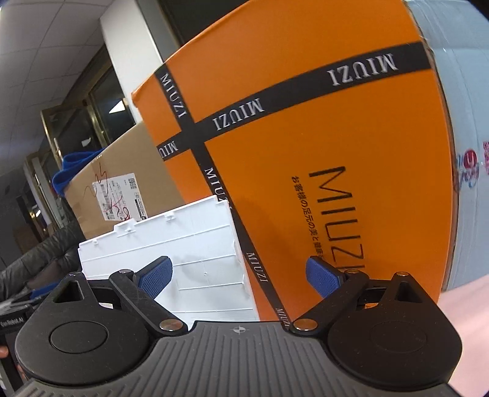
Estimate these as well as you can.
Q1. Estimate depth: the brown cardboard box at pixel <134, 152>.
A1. I'd say 28.1 cm.

